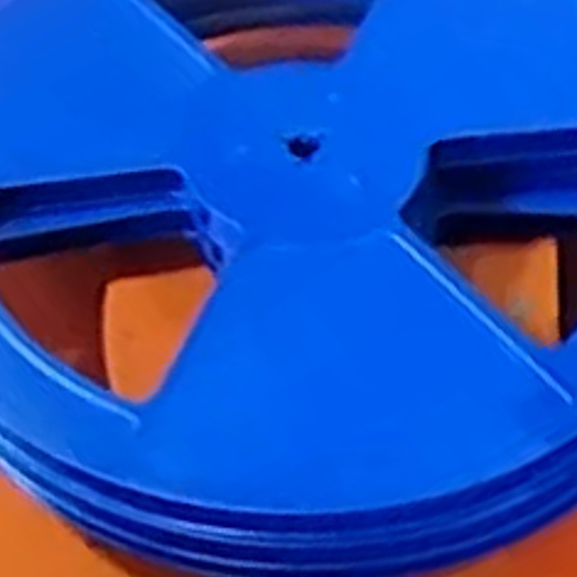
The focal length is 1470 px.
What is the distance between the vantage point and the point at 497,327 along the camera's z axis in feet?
1.79

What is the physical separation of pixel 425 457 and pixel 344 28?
28.1cm

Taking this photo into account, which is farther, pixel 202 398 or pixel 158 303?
pixel 158 303

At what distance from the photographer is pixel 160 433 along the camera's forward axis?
515 mm

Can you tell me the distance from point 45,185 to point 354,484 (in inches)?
6.99

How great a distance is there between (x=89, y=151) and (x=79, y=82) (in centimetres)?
3.9

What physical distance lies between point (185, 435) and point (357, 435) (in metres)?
0.06

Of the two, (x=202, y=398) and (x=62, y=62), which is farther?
(x=62, y=62)

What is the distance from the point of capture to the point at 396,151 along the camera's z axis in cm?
58.9

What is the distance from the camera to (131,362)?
606 millimetres

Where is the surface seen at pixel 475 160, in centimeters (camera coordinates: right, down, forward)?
(7.8, -5.3, 60.8)

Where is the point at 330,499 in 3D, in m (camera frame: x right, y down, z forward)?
(0.014, 0.071, 0.503)

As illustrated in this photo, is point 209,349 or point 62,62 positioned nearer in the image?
point 209,349

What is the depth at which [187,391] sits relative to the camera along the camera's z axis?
527mm

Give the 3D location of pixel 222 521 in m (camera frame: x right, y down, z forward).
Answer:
(-0.022, 0.078, 0.503)

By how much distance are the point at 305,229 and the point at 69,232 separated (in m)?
0.10

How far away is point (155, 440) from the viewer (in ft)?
1.68

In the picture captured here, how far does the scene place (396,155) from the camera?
58.6cm

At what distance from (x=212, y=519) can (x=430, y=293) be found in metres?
0.12

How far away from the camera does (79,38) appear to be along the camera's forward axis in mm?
630

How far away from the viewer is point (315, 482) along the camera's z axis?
506mm
